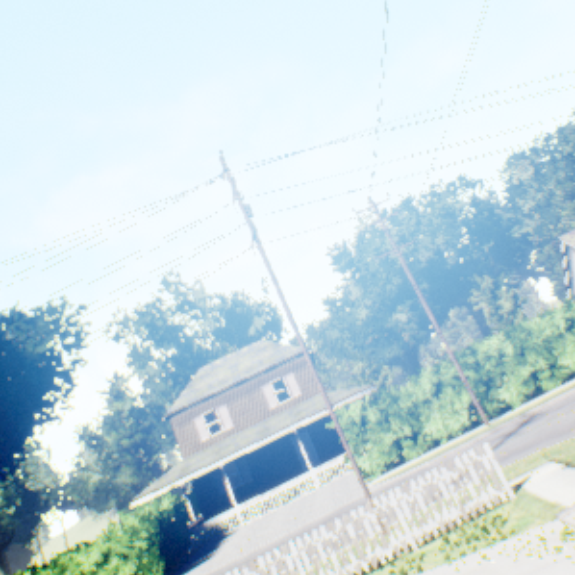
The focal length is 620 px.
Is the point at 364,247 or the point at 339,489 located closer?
the point at 339,489

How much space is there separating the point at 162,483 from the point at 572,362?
25.0 metres

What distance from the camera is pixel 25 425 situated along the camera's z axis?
60631 millimetres

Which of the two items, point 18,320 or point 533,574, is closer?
point 533,574

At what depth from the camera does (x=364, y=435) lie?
31.2 meters

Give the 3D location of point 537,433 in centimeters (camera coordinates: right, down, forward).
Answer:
(838, 461, 2177)

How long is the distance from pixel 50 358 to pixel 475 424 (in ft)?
127

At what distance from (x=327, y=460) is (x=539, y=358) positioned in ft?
56.1

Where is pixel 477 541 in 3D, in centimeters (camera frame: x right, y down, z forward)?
(376, 478, 1322)

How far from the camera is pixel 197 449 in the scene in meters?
43.9

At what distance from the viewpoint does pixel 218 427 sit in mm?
46510

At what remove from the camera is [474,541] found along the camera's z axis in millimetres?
13415

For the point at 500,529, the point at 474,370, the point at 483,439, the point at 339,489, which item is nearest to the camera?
the point at 500,529

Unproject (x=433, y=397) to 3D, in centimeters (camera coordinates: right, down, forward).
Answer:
(709, 493, 3119)

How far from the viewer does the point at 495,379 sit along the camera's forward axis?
3138 cm

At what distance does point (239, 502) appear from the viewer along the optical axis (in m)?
43.1

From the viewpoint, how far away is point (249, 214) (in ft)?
64.4

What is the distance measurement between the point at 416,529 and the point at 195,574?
54.0 feet

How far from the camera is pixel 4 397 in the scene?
56533 mm

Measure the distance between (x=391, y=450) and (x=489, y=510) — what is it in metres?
15.9

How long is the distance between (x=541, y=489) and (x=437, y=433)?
54.3 ft

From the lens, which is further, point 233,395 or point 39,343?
point 39,343

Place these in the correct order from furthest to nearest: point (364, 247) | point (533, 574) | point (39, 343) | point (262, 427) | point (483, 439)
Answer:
point (364, 247)
point (39, 343)
point (262, 427)
point (483, 439)
point (533, 574)
